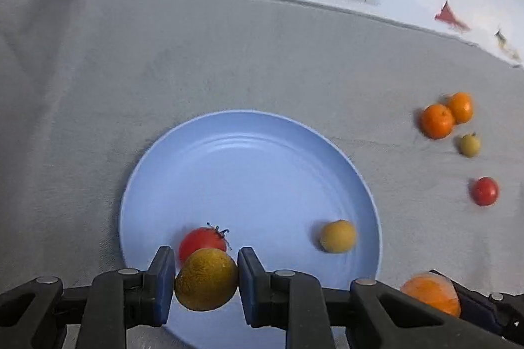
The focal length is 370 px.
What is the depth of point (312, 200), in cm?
28.9
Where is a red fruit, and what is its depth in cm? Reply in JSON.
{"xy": [206, 237], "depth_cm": 24.4}
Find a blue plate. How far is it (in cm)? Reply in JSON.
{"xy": [259, 176], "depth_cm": 29.5}
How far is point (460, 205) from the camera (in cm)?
31.3
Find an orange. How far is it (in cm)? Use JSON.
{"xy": [437, 122], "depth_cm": 33.8}
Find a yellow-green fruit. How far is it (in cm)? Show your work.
Location: (206, 282)
Edge pixels: (206, 248), (206, 311)
Apparent span = 311 − 248 = 63 px
Real span ≈ 2.5 cm
Depth = focal length × real span / apparent span = 370 × 2.5 / 63 = 14.7 cm
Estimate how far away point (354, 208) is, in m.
0.282
